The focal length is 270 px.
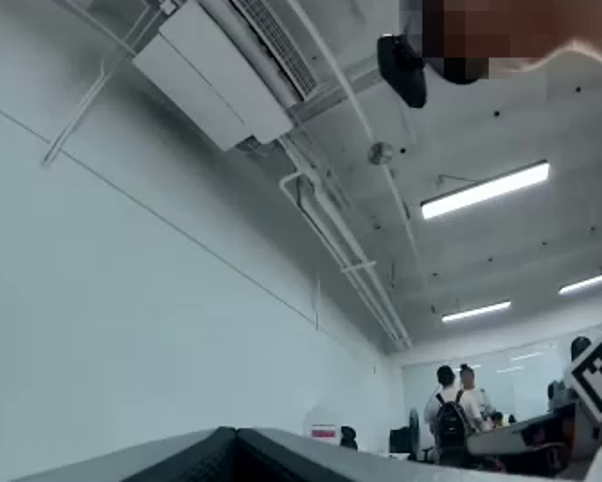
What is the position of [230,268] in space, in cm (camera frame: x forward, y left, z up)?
(182.3, 47.8, -18.5)

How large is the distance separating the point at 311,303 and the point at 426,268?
117.16 inches

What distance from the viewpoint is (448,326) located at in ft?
17.804

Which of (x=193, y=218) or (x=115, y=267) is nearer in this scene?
(x=115, y=267)

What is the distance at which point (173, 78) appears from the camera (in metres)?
1.466

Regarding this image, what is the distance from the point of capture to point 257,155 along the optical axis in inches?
101.89

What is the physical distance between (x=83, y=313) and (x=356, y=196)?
3.281m

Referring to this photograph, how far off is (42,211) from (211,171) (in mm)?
1339

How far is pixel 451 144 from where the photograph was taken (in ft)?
9.706

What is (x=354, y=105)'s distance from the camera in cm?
187.8

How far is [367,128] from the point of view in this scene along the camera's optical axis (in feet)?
6.639

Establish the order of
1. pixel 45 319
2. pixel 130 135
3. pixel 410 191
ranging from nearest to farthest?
pixel 45 319, pixel 130 135, pixel 410 191

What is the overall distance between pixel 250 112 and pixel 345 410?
3.193 m

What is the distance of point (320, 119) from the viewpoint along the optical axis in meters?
2.735

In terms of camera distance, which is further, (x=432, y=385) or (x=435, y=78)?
(x=432, y=385)

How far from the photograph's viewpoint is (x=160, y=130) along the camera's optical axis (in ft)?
5.475

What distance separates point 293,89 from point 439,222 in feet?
10.136

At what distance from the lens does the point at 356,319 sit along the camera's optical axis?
4286mm

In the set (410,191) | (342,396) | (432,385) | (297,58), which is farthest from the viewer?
(432,385)

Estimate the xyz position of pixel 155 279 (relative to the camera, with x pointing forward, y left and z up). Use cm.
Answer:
(121.7, 72.2, -17.7)

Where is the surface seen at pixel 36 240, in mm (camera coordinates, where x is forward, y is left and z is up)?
(747, 997, 54)

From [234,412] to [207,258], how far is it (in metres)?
0.983
